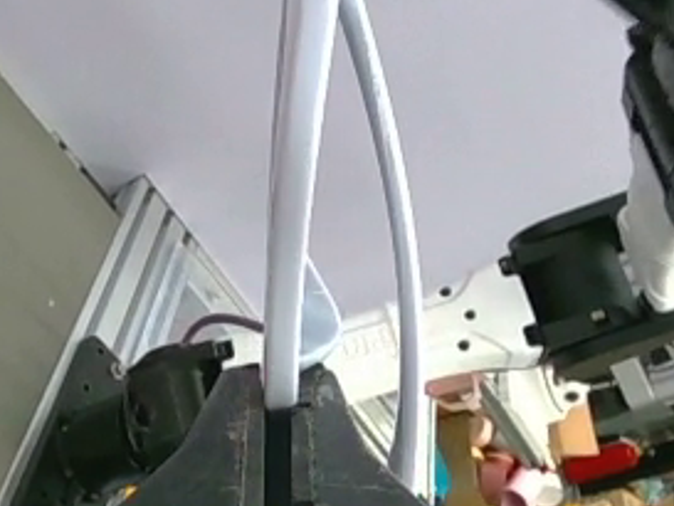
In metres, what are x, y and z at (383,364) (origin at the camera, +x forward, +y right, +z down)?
(0.593, 0.028, 0.068)

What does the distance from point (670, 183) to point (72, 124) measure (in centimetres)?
62.2

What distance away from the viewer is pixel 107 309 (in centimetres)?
78.5

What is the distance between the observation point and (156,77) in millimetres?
847

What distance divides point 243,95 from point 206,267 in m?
0.192

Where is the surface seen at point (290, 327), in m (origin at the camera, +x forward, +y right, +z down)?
(0.119, -0.006, 0.009)

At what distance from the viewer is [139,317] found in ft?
2.695

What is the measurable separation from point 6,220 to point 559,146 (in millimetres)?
470

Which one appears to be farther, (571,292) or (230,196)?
(230,196)

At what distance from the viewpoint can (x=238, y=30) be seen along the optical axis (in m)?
0.812

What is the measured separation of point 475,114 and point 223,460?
29.98 inches

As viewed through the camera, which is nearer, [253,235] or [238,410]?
[238,410]

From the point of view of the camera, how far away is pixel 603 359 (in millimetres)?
586

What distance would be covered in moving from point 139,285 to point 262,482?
2.488 feet

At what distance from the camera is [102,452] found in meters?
0.631

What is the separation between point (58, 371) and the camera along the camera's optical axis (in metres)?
0.705

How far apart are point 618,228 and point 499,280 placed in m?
0.076

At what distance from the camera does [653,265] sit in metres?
0.519

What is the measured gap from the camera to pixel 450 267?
958 mm

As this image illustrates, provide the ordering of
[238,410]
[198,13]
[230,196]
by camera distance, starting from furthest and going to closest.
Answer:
[230,196] → [198,13] → [238,410]

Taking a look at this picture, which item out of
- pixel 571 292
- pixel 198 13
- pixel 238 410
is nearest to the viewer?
pixel 238 410

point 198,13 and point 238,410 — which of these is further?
point 198,13

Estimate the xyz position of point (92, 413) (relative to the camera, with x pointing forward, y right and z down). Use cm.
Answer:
(64.6, -16.7, 10.9)
